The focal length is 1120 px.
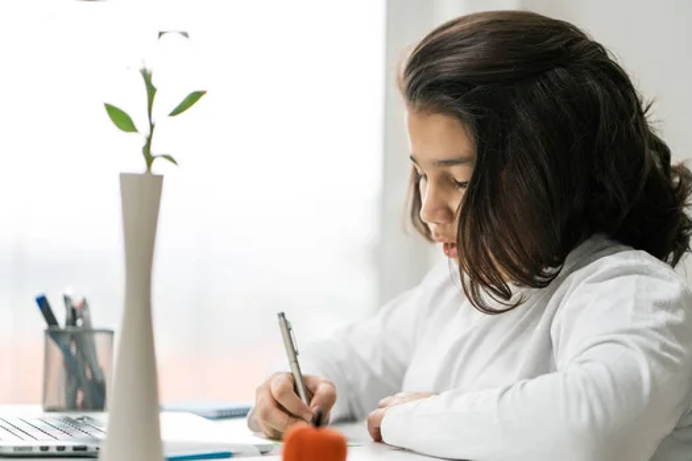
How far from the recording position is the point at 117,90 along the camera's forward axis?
105 centimetres

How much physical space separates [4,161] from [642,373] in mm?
1419

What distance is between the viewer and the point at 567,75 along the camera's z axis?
135cm

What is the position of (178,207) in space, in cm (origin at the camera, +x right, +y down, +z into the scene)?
(-34, -5, 225)

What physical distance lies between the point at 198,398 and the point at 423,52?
43.0 inches

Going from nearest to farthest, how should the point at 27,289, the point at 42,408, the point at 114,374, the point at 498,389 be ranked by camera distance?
the point at 114,374 → the point at 498,389 → the point at 42,408 → the point at 27,289

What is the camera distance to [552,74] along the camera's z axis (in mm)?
1352

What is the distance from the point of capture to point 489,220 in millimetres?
1302

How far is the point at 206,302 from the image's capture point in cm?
228

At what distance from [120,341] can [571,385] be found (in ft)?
1.38

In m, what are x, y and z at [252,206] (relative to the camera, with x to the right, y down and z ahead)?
(-0.19, -0.05, 2.31)

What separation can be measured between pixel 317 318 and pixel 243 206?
0.30 meters

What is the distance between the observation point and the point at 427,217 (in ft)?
4.54

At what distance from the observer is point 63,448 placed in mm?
1095

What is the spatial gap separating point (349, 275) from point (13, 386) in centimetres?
74

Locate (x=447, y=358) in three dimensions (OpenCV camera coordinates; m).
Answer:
(0.13, 0.17, 1.46)

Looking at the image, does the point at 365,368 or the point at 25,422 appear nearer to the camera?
the point at 25,422

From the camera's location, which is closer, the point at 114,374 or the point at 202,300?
the point at 114,374

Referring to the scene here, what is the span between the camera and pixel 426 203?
1379 millimetres

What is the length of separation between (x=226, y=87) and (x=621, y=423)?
1.46 meters

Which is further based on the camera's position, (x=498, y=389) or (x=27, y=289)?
(x=27, y=289)

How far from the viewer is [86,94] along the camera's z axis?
7.04ft

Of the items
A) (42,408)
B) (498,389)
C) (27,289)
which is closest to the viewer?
(498,389)
